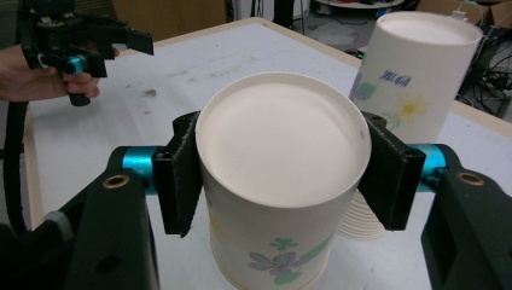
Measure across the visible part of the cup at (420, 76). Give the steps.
Real size ≈ 5.5 cm
Endpoints: (366, 53), (456, 91)
Size in the image = √((456 - 366)² + (91 - 53)²) = 98 px
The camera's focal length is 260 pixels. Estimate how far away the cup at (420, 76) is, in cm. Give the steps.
Distance from the camera = focal length × real size / size in the image = 260 × 5.5 / 98 = 14.6 cm
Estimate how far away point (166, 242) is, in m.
0.24
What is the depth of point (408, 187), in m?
0.07
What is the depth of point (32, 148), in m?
0.34
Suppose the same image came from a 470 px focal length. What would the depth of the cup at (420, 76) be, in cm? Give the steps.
Distance from the camera = focal length × real size / size in the image = 470 × 5.5 / 98 = 26.4 cm
